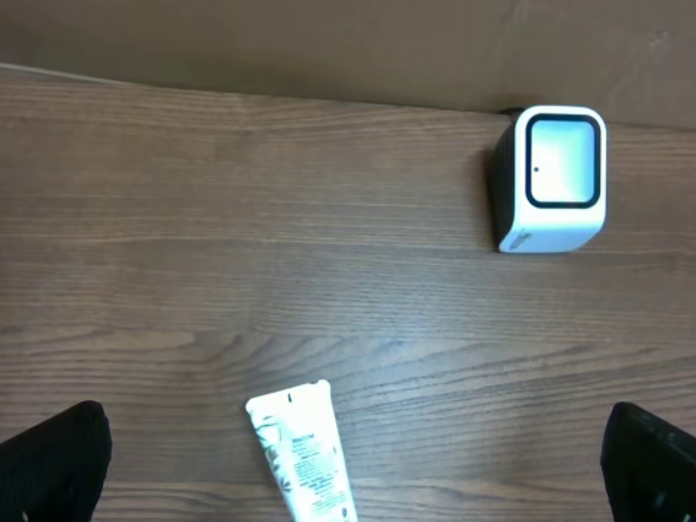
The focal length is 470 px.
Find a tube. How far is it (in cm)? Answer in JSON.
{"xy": [293, 419], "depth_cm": 37.9}
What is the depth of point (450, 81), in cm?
48.3
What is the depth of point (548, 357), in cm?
44.8
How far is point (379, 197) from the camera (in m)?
0.479
